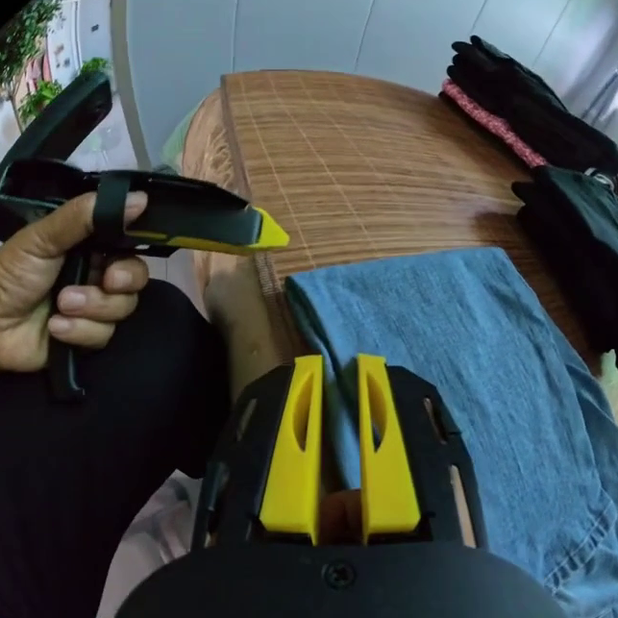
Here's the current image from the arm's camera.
Prompt: Say the depth of point 473,179.
Response: approx. 45.2cm

Prompt: Could you estimate how far point 550,214 is from the camera?
Response: approx. 31.9cm

Prompt: distance camera point 553,312
Response: approx. 28.9cm

Prompt: How far does point 510,309 lie from the point of view of this shot?
Response: approx. 24.0cm

Prompt: is point 273,553 behind point 304,301 depth-wise
(Y/N)
Response: N

